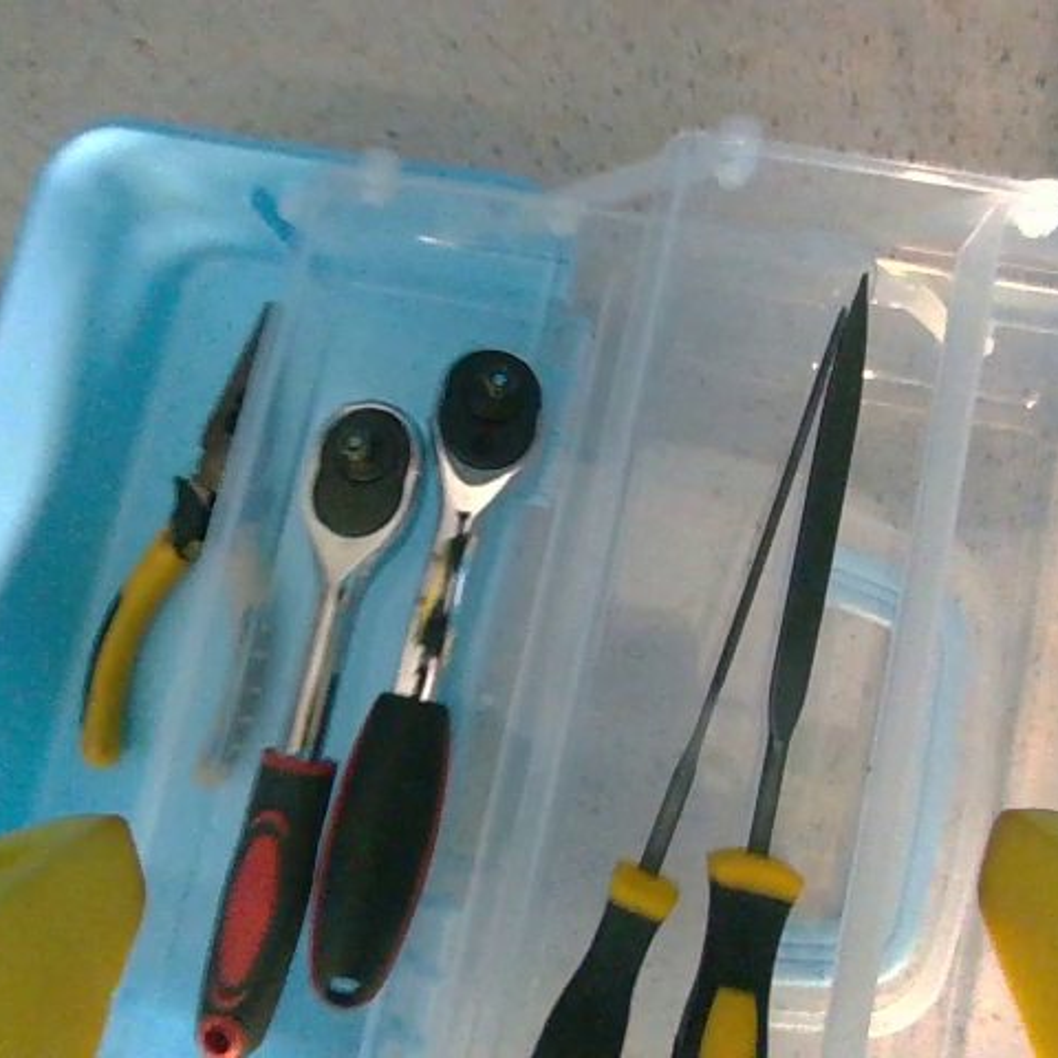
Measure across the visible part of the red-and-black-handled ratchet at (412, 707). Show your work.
Physical span ~ 14.9 cm
Opposite edges: (338, 1006), (502, 352)
Span in the image = sqrt((502 - 338)**2 + (1006 - 352)**2) = 674 px
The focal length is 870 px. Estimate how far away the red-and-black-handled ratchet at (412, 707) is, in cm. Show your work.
Depth = focal length * physical span / span in the image = 870 * 14.9 / 674 = 19.2 cm
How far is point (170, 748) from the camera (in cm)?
28.1
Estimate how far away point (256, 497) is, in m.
0.289
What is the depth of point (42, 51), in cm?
33.2
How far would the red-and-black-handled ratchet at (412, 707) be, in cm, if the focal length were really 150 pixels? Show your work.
Depth = focal length * physical span / span in the image = 150 * 14.9 / 674 = 3.3 cm
